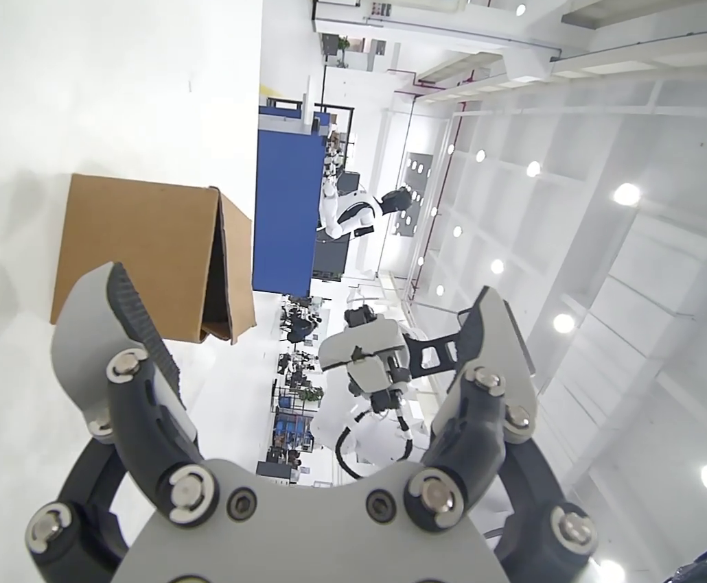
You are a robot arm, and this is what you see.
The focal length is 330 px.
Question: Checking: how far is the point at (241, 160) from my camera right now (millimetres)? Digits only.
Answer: 471

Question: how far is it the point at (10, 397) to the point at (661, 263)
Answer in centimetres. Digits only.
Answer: 549.0

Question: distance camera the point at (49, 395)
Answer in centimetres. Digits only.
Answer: 15.5

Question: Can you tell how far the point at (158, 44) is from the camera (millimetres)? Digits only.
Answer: 210

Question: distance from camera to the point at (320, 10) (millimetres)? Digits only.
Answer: 5180

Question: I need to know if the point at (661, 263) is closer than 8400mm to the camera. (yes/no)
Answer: Yes

